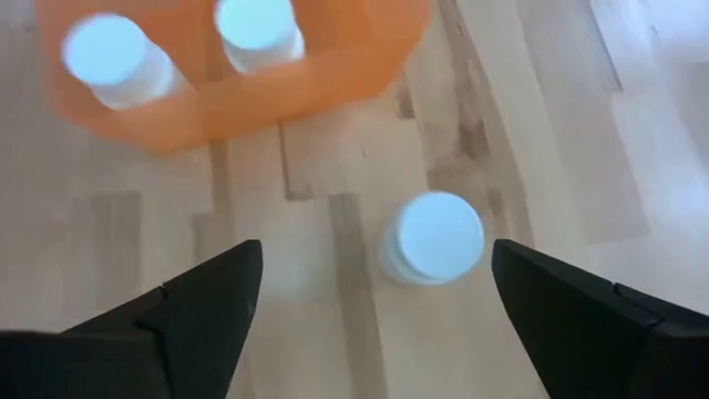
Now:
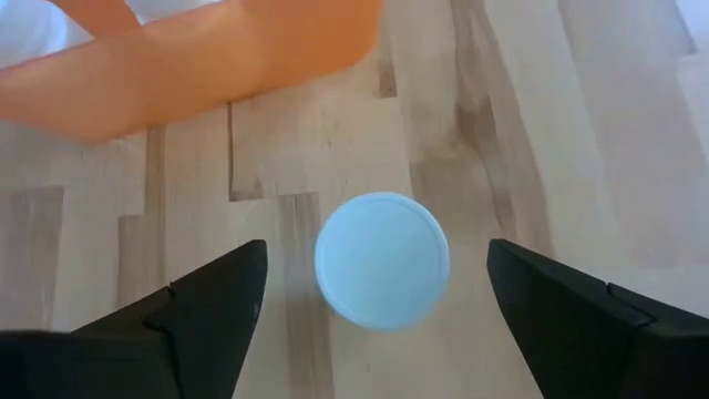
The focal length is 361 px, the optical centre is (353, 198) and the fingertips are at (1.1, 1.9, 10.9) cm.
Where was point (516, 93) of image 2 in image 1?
[502, 117]
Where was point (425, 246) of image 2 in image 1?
[466, 237]
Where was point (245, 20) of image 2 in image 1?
[308, 72]
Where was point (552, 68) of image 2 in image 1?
[527, 98]
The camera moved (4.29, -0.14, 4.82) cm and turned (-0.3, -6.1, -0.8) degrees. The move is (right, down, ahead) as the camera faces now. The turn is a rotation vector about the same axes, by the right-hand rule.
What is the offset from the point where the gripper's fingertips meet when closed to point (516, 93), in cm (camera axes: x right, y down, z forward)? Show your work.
Same point in image 1: (502, 117)
Lens distortion: small
Without the rotation = (502, 117) rotated by (0.3, 6.1, 0.8) degrees = (551, 113)
Parallax in x = 551 − 516 = 35 px
Pixels from centre = 551 − 353 = 198 px
Depth = (focal length × move right − pixels from centre × move ahead) / parallax = (361 × 4.29 − 198 × 4.82) / 35 = (1548.69 − 954.36) / 35 = 594.33 / 35 = 17.0 cm
Right of the camera = (x − centre x) × depth / focal length = (516 − 353) × 17.0 / 361 = 7.7 cm
Down from the camera = (y − centre y) × depth / focal length = (93 − 198) × 17.0 / 361 = -4.9 cm
Offset = (right, down, depth) − fingertips = (7.7, -4.9, 17.0) − (1.1, 1.9, 10.9) = (6.6, -6.8, 6.1) cm
Between the fingers? no
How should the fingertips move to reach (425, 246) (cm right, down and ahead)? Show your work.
Same point in image 1: (466, 237)
Lens distortion: small
Without the rotation = (466, 237) rotated by (0.3, 6.1, 0.8) degrees = (509, 239)
Parallax in x = 509 − 425 = 84 px
Pixels from centre = 509 − 353 = 156 px
Depth = (focal length × move right − pixels from centre × move ahead) / parallax = (361 × 4.29 − 156 × 4.82) / 84 = (1548.69 − 751.92) / 84 = 796.77 / 84 = 9.5 cm
Right of the camera = (x − centre x) × depth / focal length = (425 − 353) × 9.5 / 361 = 1.9 cm
Down from the camera = (y − centre y) × depth / focal length = (246 − 198) × 9.5 / 361 = 1.3 cm
Offset = (right, down, depth) − fingertips = (1.9, 1.3, 9.5) − (1.1, 1.9, 10.9) = (0.8, -0.6, -1.4) cm
Between the fingers? maybe
